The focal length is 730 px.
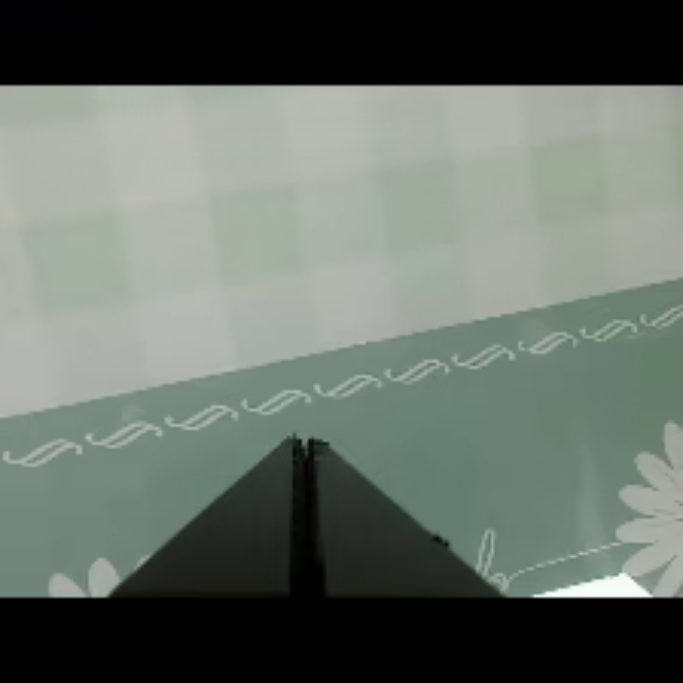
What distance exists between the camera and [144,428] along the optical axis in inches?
12.72

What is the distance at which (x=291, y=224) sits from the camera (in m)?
0.329

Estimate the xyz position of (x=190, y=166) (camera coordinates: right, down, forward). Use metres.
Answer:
(-0.055, -0.081, 0.317)

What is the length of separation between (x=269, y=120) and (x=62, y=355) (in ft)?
0.447

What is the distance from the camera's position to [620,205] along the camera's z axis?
1.197ft

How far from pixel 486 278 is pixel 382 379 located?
0.070m

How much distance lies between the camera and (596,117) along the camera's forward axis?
35.7 cm

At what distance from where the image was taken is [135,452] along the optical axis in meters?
0.323

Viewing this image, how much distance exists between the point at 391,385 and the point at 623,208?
0.148m

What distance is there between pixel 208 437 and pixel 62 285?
0.091m

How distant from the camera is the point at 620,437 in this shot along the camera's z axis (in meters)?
0.378

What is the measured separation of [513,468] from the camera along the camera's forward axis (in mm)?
365

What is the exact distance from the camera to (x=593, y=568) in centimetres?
38.1

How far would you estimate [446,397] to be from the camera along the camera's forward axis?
354mm

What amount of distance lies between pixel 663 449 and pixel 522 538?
90 mm

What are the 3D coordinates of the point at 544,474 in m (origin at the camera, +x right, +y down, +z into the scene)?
(0.114, 0.061, 0.370)

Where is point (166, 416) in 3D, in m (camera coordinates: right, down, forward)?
(-0.067, 0.028, 0.325)

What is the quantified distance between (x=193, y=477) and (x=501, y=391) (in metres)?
0.154
